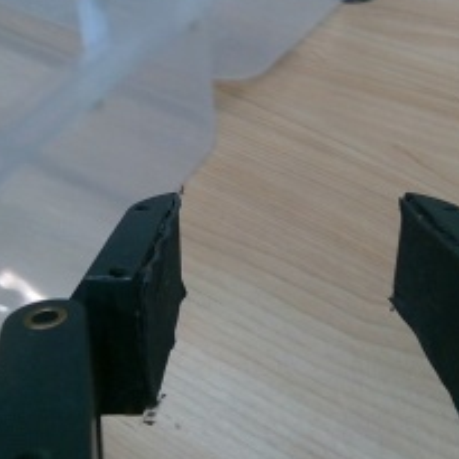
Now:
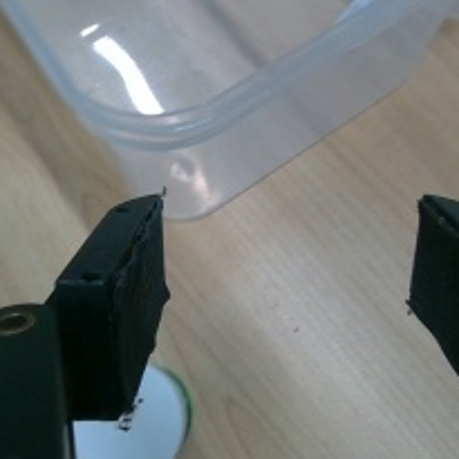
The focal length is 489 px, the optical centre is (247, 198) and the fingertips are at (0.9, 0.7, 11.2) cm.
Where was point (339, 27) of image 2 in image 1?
[62, 82]
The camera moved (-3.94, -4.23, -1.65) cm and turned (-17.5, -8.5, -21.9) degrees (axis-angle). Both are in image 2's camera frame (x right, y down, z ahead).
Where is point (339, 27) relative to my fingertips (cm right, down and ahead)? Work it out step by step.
Match in image 1: (62, 82)
Lens distortion: small
Corrected for the turn = (62, 82) rotated by (17.5, 8.5, 21.9) degrees = (211, -139)
Parallax in y = -139 - 27 = -166 px
Pixels from centre = -139 - 198 = -337 px
Depth = (focal length * move down - pixels from centre * move ahead) / parallax = (489 * (-4.23) - (-337) * (-1.65)) / (-166) = (-2068.47 - 556.05) / (-166) = -2624.52 / (-166) = 15.8 cm
Right of the camera = (x - centre x) * depth / focal length = (339 - 247) * 15.8 / 489 = 3.0 cm
Down from the camera = (y - centre y) * depth / focal length = (27 - 198) * 15.8 / 489 = -5.5 cm
Offset = (right, down, depth) - fingertips = (3.0, -5.5, 15.8) - (0.9, 0.7, 11.2) = (2.1, -6.2, 4.6) cm
If I closed now, would that point be between the fingertips? no
